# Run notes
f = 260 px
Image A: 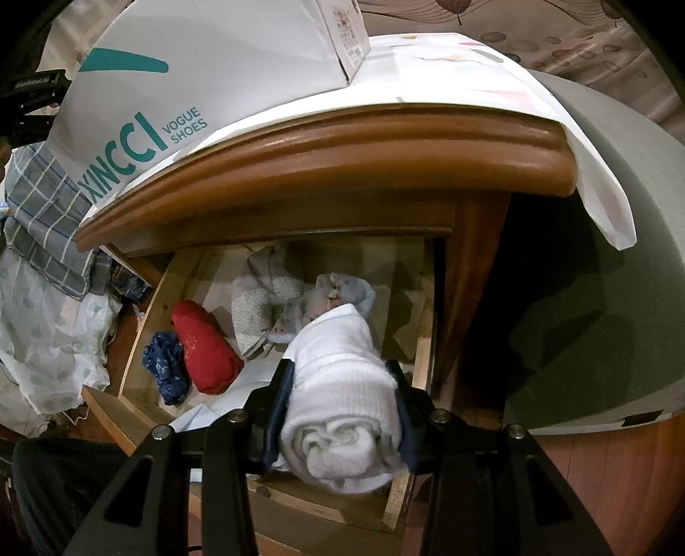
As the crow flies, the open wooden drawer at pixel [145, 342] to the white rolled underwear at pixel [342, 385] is 0.344 m.
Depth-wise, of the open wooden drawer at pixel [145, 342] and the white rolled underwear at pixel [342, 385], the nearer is the white rolled underwear.
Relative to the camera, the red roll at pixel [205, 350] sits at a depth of 0.270 m.
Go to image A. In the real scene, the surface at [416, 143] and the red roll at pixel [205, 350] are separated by 0.288 m, point to point.
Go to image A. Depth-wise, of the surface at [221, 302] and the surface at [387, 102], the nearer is the surface at [387, 102].
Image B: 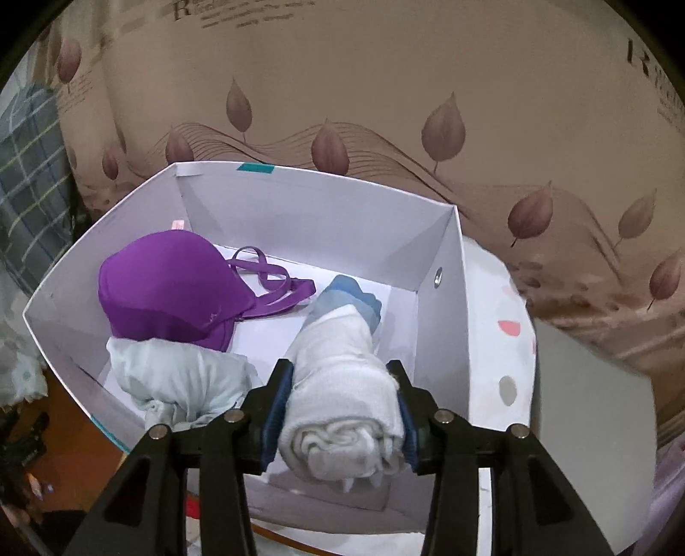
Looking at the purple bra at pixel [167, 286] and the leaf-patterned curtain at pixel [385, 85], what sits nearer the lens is the purple bra.
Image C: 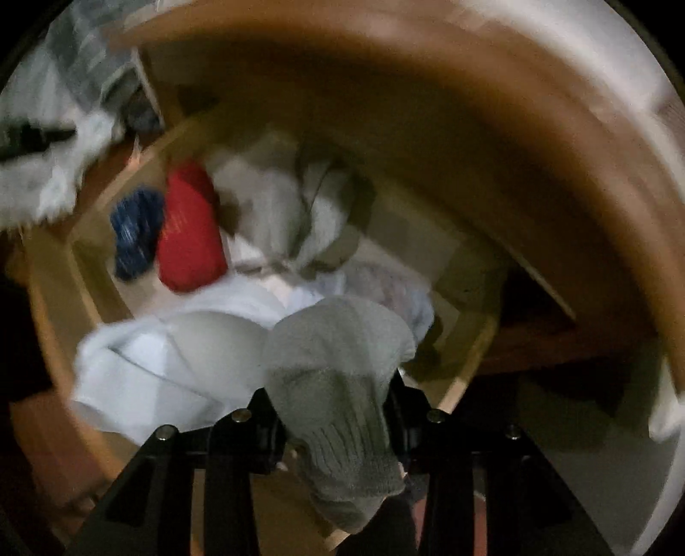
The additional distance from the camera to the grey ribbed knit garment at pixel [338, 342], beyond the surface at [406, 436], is 0.029 m.
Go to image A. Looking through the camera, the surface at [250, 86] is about 0.096 m away.
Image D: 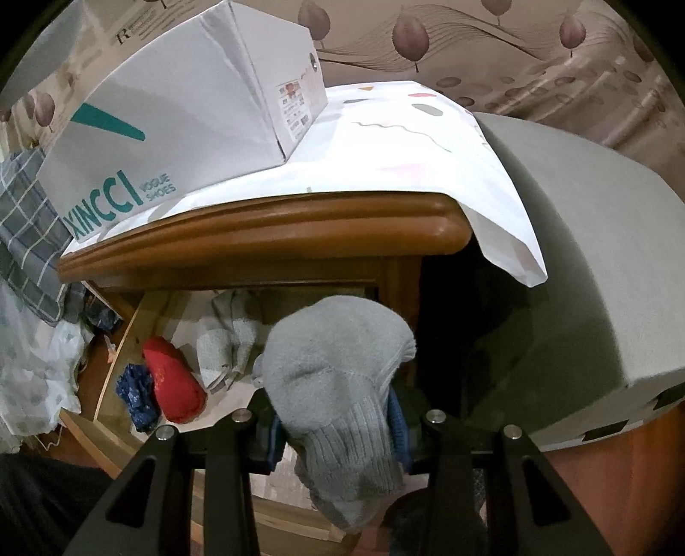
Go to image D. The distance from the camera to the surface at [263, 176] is 0.131 m.
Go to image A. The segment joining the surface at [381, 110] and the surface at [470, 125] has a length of 0.030 m.
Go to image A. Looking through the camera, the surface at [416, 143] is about 0.073 m away.
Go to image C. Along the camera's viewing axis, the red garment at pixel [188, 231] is 0.197 m out.
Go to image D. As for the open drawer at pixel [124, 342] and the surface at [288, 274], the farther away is the open drawer at pixel [124, 342].
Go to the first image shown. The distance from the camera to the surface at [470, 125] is 0.063 m.
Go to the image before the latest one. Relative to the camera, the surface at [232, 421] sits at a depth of 0.077 m.
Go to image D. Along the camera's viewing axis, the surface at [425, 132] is 0.139 m out.
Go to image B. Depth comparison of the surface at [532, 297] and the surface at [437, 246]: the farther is the surface at [532, 297].
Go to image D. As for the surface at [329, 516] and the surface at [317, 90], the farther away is the surface at [317, 90].
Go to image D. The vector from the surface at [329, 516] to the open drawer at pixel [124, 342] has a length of 0.382 m.
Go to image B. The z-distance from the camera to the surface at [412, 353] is 0.233 m.
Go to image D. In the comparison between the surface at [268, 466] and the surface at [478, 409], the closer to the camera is the surface at [268, 466].
